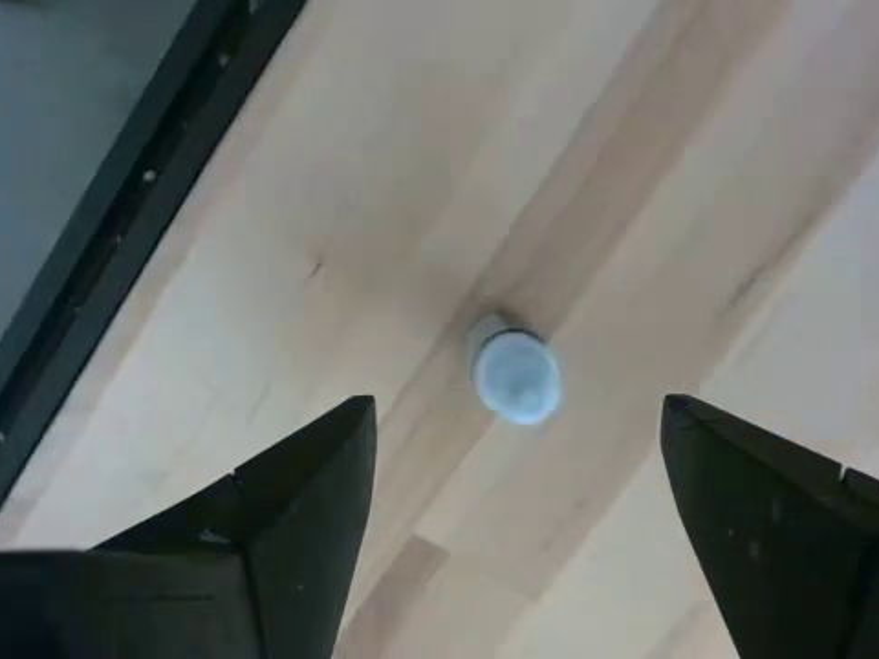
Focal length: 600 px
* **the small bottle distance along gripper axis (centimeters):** 2
